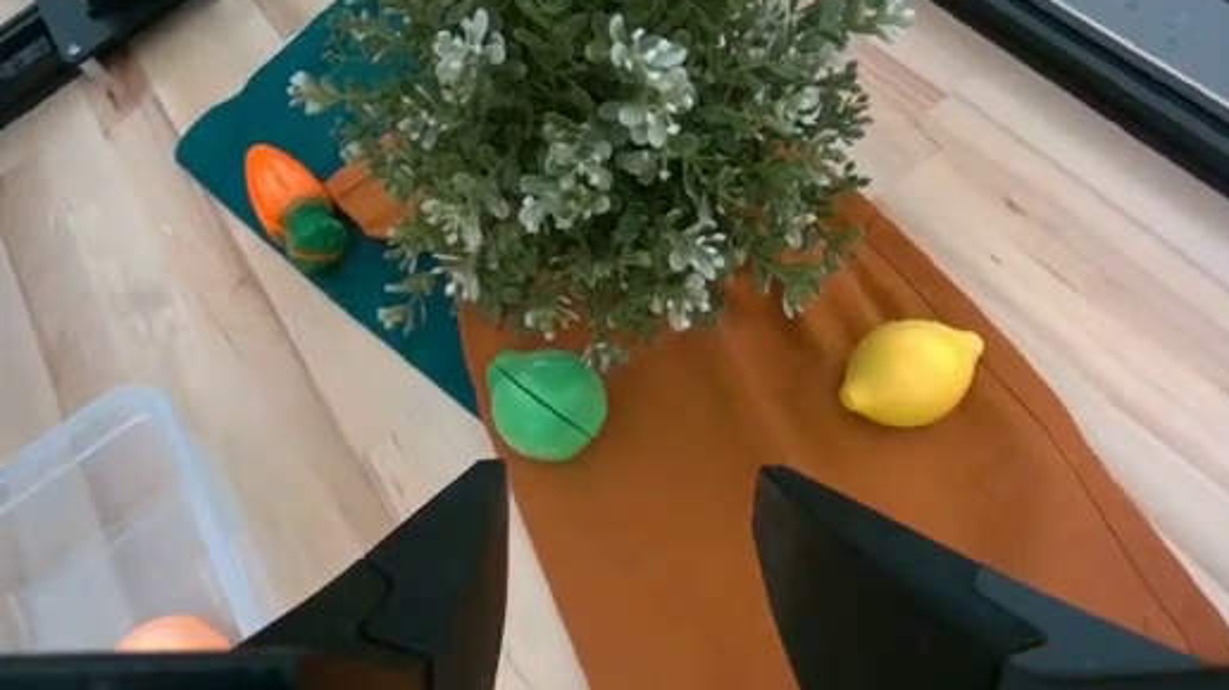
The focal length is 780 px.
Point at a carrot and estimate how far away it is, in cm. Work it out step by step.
Position in the image: (279, 182)
Edges: (254, 209), (300, 165)
Apparent size = √((300 - 254)² + (209 - 165)²) = 64 px
Actual size ≈ 3.6 cm
Depth = focal length · actual size / apparent size = 780 · 3.6 / 64 = 43.9 cm
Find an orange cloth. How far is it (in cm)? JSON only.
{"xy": [989, 479], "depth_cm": 31.2}
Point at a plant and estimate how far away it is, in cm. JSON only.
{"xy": [613, 120], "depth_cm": 21.0}
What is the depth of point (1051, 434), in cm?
31.2
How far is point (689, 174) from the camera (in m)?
0.236
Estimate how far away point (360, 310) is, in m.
0.421
